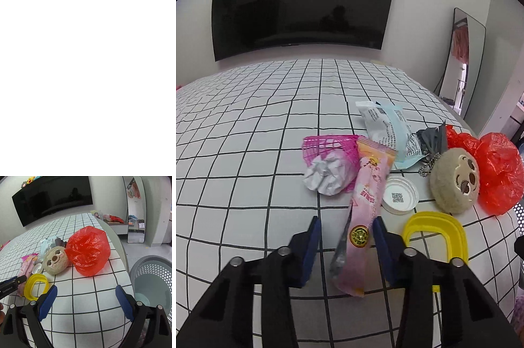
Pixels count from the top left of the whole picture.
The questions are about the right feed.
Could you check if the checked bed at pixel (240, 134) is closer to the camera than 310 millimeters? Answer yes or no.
yes
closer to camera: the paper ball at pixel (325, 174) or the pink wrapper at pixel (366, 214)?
the pink wrapper
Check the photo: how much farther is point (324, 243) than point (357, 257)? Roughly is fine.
22 millimeters
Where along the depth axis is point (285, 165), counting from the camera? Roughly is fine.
166 millimeters
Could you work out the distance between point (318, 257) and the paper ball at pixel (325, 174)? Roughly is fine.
69 millimeters
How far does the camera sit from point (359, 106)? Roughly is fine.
207 millimeters
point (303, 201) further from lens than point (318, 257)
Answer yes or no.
yes
